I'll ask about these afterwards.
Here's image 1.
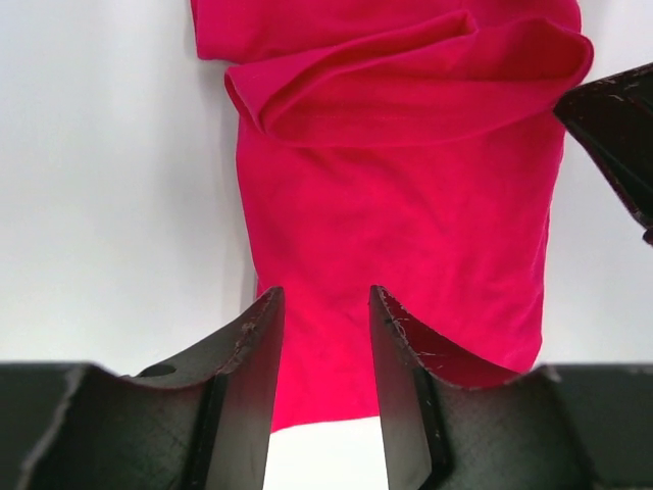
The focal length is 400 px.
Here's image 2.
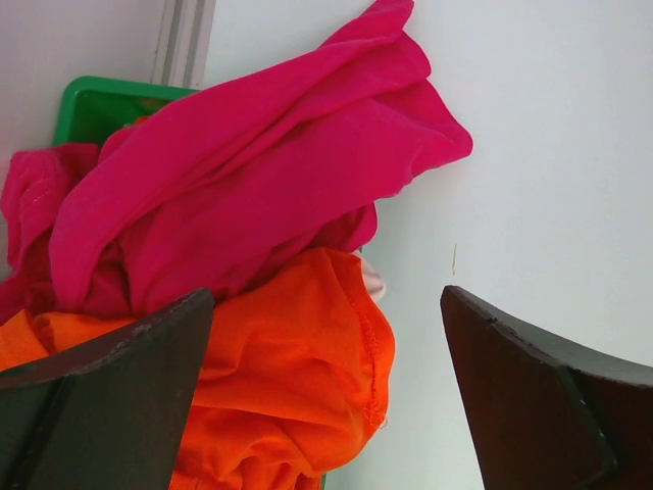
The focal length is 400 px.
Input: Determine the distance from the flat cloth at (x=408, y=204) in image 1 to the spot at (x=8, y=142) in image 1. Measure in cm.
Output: Roughly 20.4cm in a straight line.
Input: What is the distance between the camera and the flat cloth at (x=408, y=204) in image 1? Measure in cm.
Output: It's about 22.3cm away.
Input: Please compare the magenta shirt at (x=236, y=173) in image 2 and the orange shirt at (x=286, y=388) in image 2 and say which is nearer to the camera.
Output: The orange shirt, it seems.
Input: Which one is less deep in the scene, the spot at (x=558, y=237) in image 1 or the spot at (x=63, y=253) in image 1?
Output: The spot at (x=63, y=253) in image 1, I think.
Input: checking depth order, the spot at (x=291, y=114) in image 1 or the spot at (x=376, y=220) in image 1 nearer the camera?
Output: The spot at (x=291, y=114) in image 1 is closest.
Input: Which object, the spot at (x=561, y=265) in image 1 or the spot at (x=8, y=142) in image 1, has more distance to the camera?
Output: The spot at (x=561, y=265) in image 1 sits farther back.
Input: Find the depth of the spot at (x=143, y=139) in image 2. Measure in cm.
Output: Looks like 22.5cm.
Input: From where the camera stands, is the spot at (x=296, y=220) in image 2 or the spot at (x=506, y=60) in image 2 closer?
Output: Closer: the spot at (x=296, y=220) in image 2
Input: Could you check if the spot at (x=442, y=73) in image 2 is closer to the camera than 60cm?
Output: Yes.
